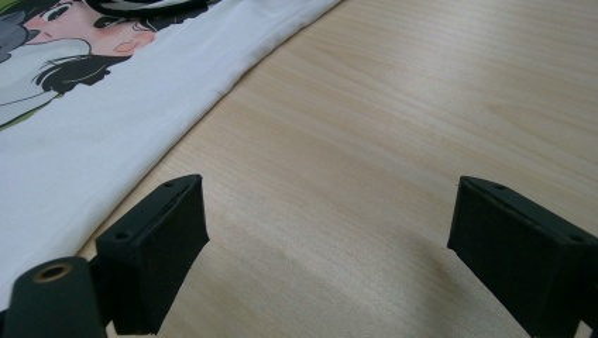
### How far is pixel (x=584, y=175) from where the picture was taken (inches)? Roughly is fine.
5

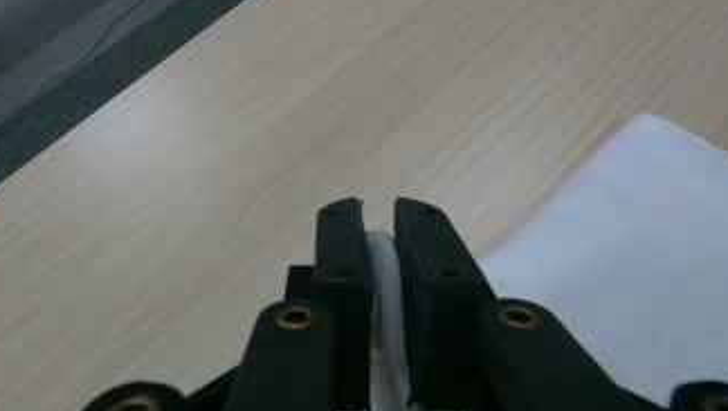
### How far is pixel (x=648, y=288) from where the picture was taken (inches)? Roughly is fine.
10

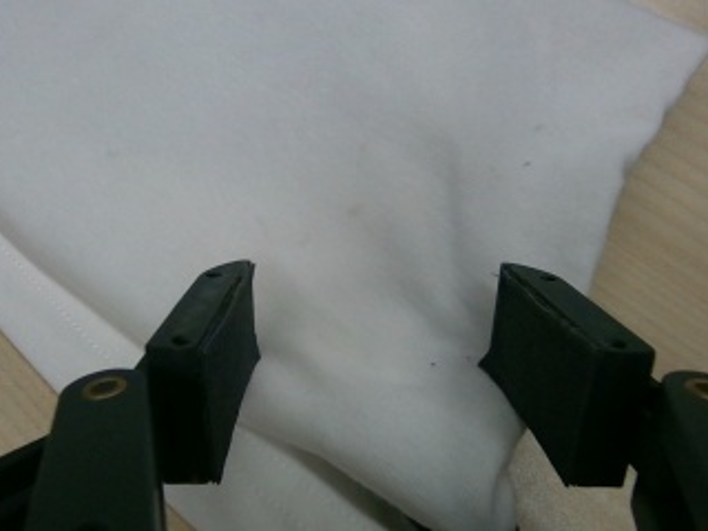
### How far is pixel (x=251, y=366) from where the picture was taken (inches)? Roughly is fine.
3

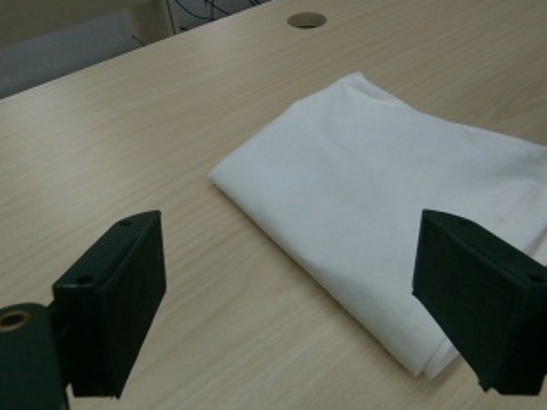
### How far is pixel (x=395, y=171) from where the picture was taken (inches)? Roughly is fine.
10

